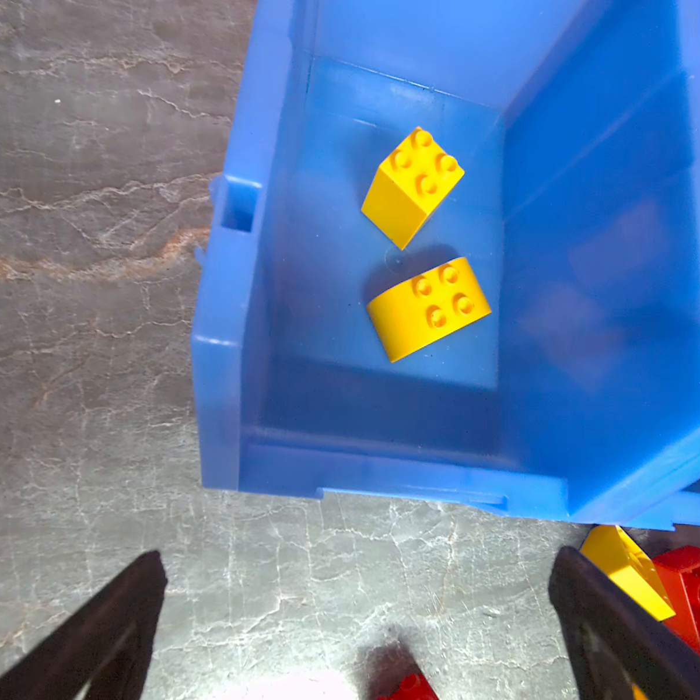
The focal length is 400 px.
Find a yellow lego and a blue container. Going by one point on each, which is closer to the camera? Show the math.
Yellow lego: at (417, 176), depth: about 18.6 cm
Blue container: at (592, 397), depth: about 15.4 cm
Comparison: 15.4 < 18.6
Closer: blue container
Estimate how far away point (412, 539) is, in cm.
19.7
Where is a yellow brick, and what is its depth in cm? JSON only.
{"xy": [608, 548], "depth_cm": 20.2}
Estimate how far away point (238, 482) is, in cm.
13.1
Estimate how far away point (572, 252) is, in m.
0.177
